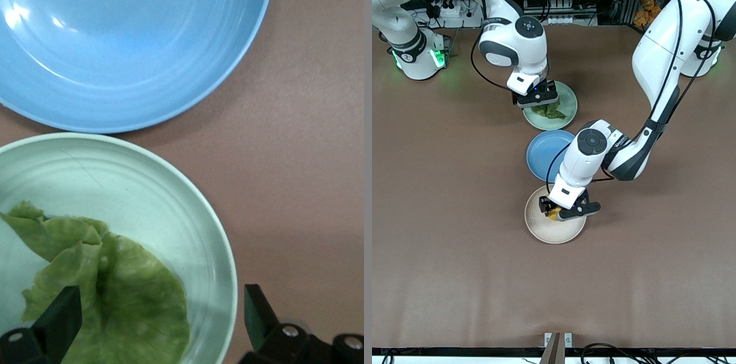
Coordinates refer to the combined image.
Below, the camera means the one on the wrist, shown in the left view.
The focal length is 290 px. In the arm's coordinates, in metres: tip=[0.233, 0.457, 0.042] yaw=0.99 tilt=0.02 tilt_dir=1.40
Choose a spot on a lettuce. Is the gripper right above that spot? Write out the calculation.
Lettuce: at (112, 295)
Spot straight below the gripper: (164, 270)
Error right in the picture ≈ -0.034 m
Error up in the picture ≈ -0.015 m
Picture right, in the arm's axes = (cos(yaw), sin(yaw)) = (cos(0.99), sin(0.99)) = (0.549, 0.836)
Picture up, in the arm's axes = (-sin(yaw), cos(yaw)) = (-0.836, 0.549)
Move = error right * picture right + error up * picture up = -0.034 * (0.549, 0.836) + (-0.015) * (-0.836, 0.549) = (-0.006, -0.037) m
New position = tip + move = (0.233, 0.457) + (-0.006, -0.037) = (0.227, 0.420) m
Length of the move = sqrt((-0.006)^2 + (-0.037)^2) = 0.037 m
Lined up (within 0.02 m)? 0.037 >= 0.02, so no
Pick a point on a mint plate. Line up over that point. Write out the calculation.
Mint plate: at (127, 182)
Spot straight below the gripper: (164, 270)
Error right in the picture ≈ -0.024 m
Error up in the picture ≈ 0.057 m
Picture right, in the arm's axes = (cos(yaw), sin(yaw)) = (cos(0.99), sin(0.99)) = (0.549, 0.836)
Picture up, in the arm's axes = (-sin(yaw), cos(yaw)) = (-0.836, 0.549)
Move = error right * picture right + error up * picture up = -0.024 * (0.549, 0.836) + 0.057 * (-0.836, 0.549) = (-0.061, 0.011) m
New position = tip + move = (0.233, 0.457) + (-0.061, 0.011) = (0.172, 0.468) m
Length of the move = sqrt((-0.061)^2 + 0.011^2) = 0.062 m
Lined up to begin with (within 0.02 m)? 0.062 >= 0.02, so no
